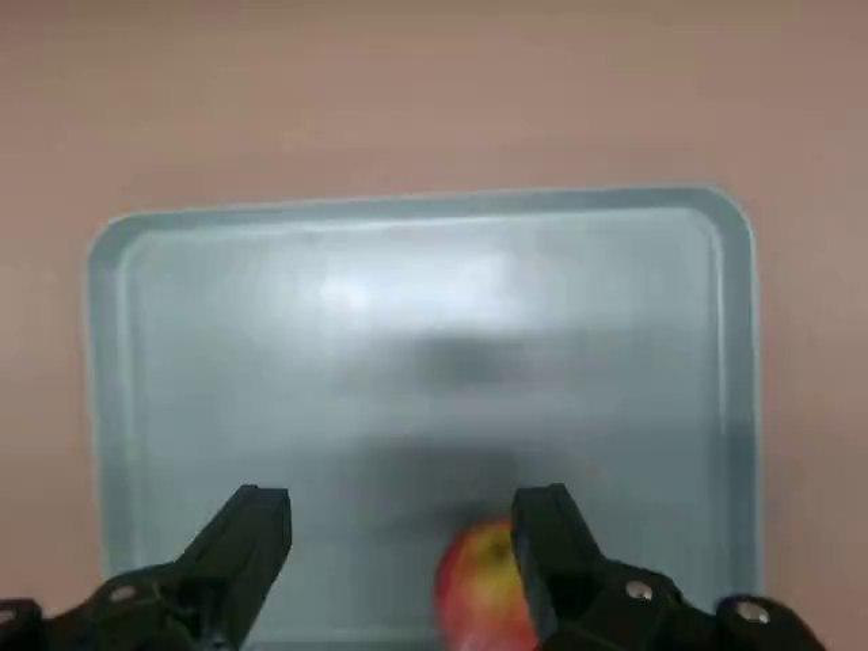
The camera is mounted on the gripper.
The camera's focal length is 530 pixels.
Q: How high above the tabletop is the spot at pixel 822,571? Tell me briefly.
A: The spot at pixel 822,571 is 0.0 inches above the tabletop.
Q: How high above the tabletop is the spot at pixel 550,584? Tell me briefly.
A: The spot at pixel 550,584 is 7.4 inches above the tabletop.
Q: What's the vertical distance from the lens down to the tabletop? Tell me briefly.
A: The camera is 11.2 inches above the tabletop.
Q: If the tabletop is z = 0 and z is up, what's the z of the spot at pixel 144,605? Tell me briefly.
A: The spot at pixel 144,605 is 7.9 inches above the tabletop.
